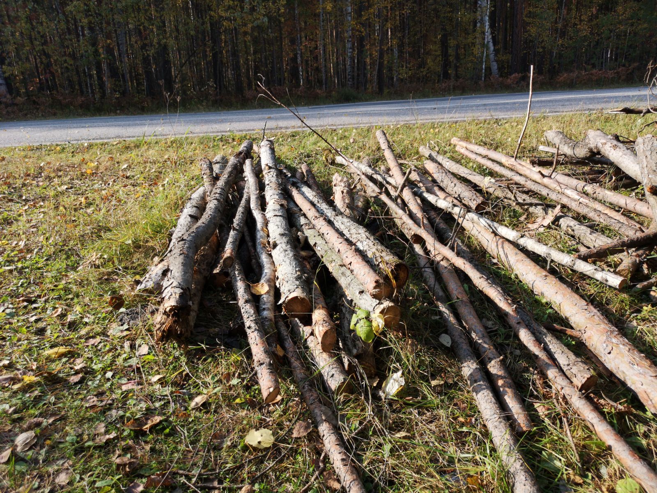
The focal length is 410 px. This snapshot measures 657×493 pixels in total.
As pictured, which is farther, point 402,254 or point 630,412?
point 402,254

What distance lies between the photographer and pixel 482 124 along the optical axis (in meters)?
8.04

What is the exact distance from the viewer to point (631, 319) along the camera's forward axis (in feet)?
10.8

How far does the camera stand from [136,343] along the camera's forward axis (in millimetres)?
3309

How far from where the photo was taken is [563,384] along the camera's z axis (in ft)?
8.60

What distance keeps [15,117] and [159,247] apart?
12.7 meters

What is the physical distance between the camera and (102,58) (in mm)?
16453

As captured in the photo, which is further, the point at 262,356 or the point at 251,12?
the point at 251,12

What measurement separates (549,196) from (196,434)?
417 centimetres

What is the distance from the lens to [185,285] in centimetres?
311

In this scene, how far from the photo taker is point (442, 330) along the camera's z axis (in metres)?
3.25

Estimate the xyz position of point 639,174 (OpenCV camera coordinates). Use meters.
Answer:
(3.04, -0.70, 4.02)

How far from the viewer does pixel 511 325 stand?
3.11 meters

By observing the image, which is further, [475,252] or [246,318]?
[475,252]

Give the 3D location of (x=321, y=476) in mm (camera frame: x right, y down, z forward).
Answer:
(-41, 1311, 2350)

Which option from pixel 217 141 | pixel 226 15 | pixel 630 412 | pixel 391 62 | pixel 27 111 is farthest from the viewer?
pixel 391 62

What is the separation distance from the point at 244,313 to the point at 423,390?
1.41 meters

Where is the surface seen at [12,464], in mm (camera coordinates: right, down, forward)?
(-1761, 1213, 2297)

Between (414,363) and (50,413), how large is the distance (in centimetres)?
244

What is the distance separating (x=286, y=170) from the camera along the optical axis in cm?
544

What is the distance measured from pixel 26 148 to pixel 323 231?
7375 millimetres

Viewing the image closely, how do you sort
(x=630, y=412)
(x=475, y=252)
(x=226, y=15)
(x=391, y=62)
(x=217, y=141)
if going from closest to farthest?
(x=630, y=412), (x=475, y=252), (x=217, y=141), (x=226, y=15), (x=391, y=62)

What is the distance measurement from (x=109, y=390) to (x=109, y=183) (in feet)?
14.3
